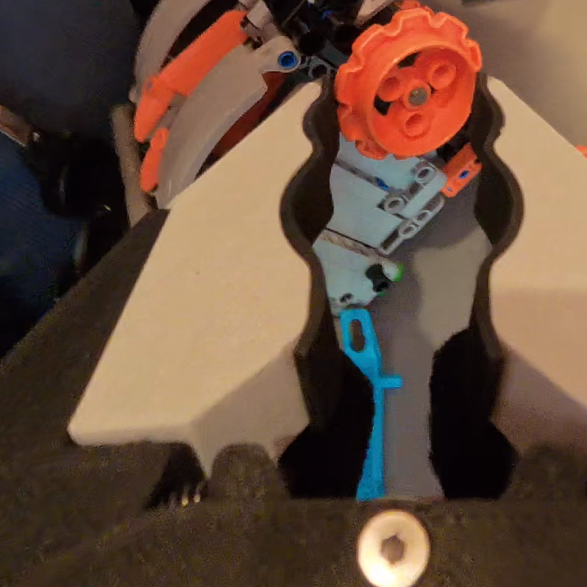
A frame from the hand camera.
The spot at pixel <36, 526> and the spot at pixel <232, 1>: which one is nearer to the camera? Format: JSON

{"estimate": "spot at pixel <36, 526>"}

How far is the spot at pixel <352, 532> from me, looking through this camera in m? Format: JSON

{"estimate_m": 0.057}

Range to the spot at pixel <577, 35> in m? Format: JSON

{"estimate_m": 0.245}

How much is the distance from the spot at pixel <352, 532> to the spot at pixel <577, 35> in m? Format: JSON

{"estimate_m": 0.270}

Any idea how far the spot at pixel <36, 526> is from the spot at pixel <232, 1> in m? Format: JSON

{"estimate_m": 0.169}

